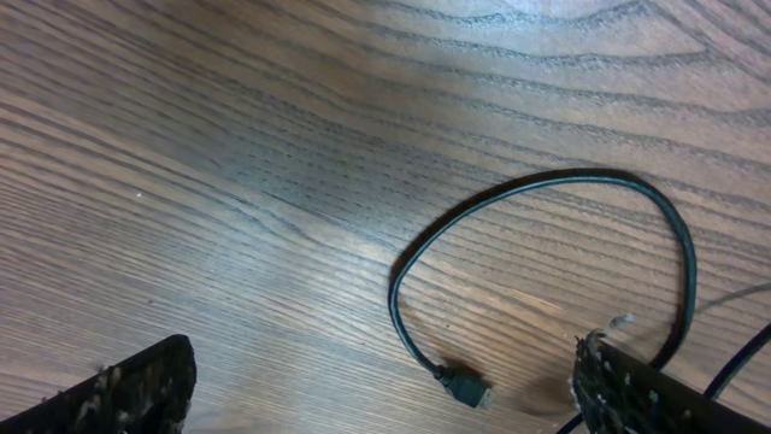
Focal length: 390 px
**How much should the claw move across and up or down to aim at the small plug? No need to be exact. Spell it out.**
Right four centimetres; down eleven centimetres.

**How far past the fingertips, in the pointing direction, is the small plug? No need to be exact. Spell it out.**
Nine centimetres.

